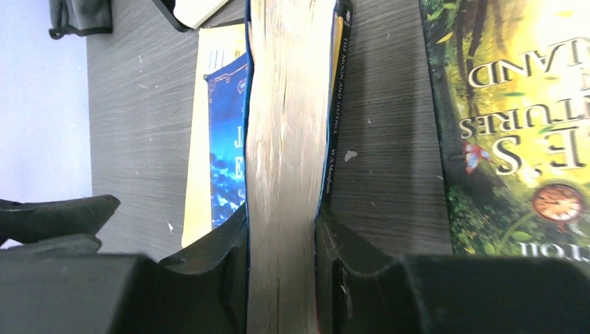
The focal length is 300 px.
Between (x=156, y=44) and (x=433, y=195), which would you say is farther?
(x=156, y=44)

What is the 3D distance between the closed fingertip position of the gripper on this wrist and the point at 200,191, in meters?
0.154

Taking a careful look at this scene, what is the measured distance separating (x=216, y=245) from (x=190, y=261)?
14 mm

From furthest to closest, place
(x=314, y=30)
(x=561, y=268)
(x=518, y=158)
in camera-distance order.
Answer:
(x=518, y=158)
(x=314, y=30)
(x=561, y=268)

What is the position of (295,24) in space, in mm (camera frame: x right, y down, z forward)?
(1, -50, 103)

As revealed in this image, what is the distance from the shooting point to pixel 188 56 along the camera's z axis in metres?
0.345

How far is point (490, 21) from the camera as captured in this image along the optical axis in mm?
144

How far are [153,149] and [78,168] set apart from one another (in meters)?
0.343

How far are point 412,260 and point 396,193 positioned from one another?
0.529 ft

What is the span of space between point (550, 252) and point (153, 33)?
45.9 cm

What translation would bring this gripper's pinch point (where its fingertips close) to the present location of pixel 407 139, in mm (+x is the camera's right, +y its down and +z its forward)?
(75, -38, 38)

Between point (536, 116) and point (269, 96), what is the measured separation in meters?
0.122

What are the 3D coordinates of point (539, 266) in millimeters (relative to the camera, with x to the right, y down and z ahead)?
(28, 11, 33)

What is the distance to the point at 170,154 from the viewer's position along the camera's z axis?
38.4 cm

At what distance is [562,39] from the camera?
128 mm

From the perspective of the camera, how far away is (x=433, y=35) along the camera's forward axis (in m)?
0.160

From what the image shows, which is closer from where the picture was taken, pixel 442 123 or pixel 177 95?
pixel 442 123

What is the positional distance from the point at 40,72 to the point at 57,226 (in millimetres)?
504

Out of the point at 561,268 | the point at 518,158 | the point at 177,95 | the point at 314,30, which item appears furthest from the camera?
the point at 177,95

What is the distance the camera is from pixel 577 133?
126 millimetres

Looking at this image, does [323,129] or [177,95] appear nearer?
[323,129]

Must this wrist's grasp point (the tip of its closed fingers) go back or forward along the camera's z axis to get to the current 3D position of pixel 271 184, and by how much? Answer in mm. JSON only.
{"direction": "back", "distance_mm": 43}

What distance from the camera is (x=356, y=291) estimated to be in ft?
0.203

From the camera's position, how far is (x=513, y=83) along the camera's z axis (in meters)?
0.139

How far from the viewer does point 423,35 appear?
179 millimetres

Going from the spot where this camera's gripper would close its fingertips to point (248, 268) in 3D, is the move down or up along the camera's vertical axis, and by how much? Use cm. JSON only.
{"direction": "down", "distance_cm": 1.8}

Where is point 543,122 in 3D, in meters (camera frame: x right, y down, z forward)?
(0.113, -0.021, 0.133)
